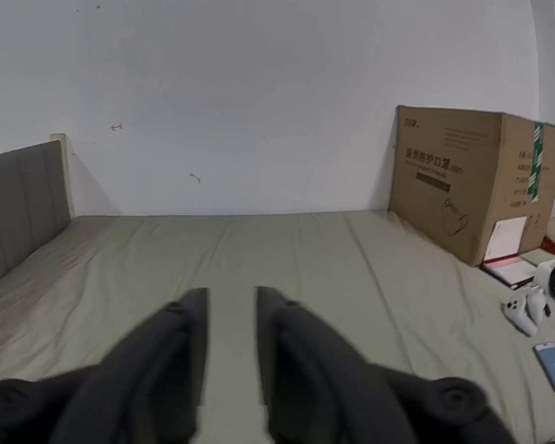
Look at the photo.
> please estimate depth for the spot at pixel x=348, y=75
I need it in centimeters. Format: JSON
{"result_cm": 109.2}
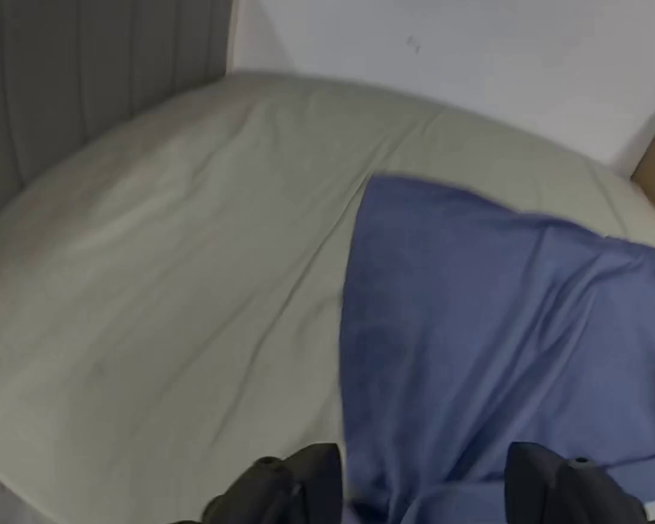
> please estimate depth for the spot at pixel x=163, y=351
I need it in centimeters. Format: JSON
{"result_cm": 24.4}
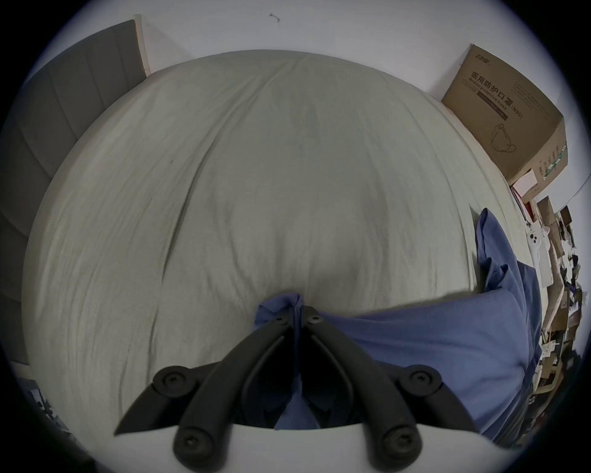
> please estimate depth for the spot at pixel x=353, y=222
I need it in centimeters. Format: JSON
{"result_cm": 11.7}
